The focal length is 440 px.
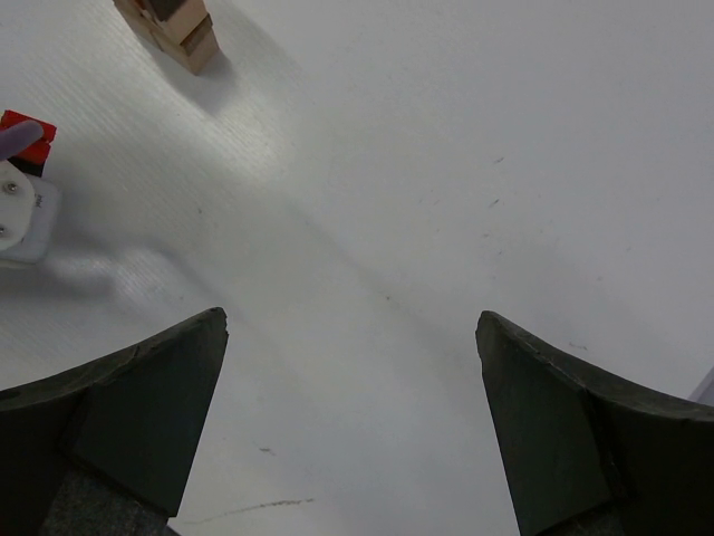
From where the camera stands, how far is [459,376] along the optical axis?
0.37 metres

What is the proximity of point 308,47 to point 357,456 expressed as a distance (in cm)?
33.3

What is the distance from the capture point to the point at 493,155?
375mm

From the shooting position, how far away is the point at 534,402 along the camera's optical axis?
98 millimetres

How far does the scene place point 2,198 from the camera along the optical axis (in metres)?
0.19

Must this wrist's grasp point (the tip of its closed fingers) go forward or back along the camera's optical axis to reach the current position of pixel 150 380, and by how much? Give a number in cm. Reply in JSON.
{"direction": "back", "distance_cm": 5.0}

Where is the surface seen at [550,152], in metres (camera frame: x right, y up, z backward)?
(0.162, 0.099, -0.383)

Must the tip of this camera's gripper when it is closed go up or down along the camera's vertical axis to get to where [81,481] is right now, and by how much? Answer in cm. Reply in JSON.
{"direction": "down", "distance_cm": 1.9}

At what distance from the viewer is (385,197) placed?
0.36 m

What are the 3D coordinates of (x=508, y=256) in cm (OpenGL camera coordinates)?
(12.3, 0.8, -37.8)

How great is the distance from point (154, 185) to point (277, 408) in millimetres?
197

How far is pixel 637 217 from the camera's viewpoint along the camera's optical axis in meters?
0.40

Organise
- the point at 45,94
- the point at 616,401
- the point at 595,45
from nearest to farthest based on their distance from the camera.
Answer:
the point at 616,401
the point at 45,94
the point at 595,45

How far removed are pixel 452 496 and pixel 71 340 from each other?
1.083 feet

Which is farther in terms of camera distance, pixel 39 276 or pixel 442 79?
pixel 442 79

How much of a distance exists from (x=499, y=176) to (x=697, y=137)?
0.671 feet

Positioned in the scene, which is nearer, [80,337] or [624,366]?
[80,337]

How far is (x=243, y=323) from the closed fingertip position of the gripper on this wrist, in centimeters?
21.6

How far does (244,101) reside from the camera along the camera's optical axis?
34.1 cm

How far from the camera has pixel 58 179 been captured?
1.053 ft

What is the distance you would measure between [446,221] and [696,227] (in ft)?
0.81

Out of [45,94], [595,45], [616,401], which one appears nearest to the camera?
[616,401]

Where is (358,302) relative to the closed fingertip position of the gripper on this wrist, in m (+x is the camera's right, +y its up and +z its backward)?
(-0.001, -0.011, -0.209)

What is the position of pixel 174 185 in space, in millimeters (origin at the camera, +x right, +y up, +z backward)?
(-146, 61, -334)

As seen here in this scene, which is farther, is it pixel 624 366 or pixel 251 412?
pixel 624 366

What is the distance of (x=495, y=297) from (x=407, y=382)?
104 mm

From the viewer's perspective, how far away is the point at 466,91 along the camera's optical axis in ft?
1.21
